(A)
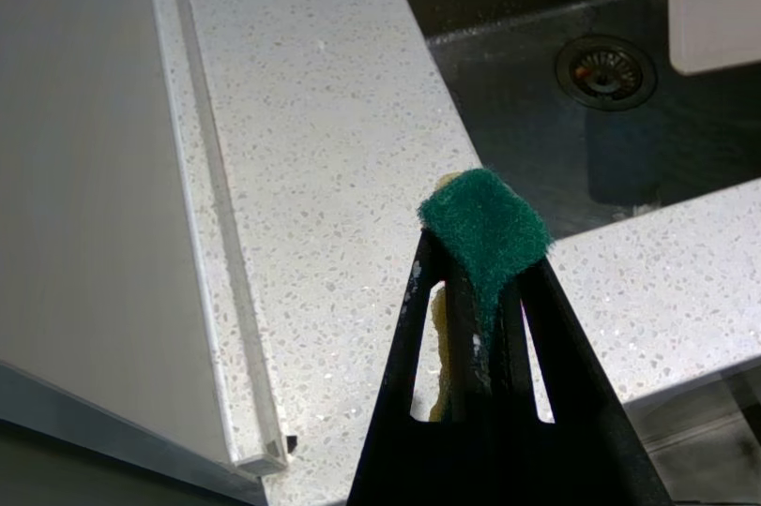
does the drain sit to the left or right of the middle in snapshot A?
right
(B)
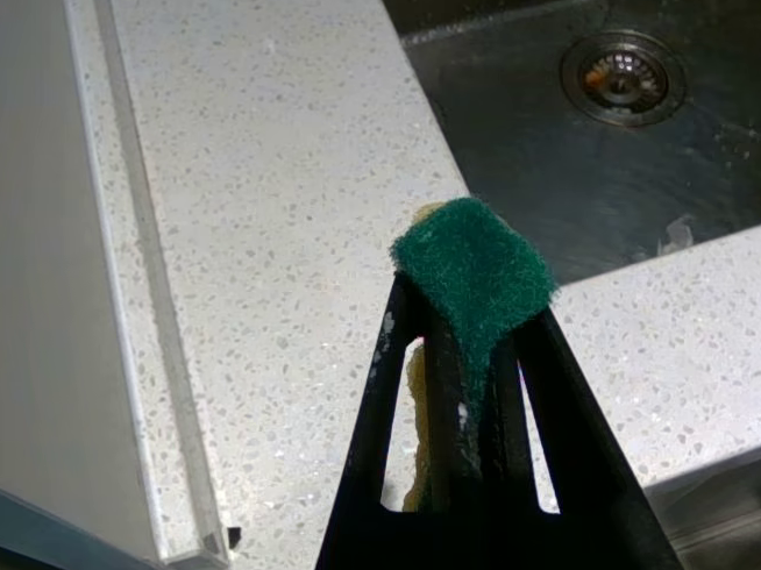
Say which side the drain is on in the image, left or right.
right
